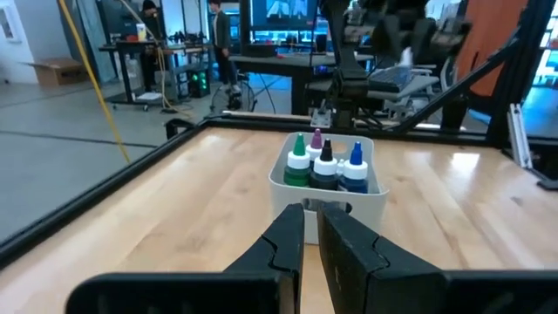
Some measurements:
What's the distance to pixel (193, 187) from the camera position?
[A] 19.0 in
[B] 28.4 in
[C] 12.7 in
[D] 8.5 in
A
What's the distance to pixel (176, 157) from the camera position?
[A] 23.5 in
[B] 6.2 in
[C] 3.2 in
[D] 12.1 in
A
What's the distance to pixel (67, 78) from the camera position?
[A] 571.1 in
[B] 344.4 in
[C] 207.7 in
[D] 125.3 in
C
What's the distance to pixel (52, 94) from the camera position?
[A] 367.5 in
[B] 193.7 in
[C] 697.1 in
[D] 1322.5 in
B
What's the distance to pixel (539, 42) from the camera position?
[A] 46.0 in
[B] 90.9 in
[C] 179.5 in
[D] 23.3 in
D
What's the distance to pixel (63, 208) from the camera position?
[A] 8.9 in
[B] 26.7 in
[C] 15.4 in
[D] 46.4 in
C
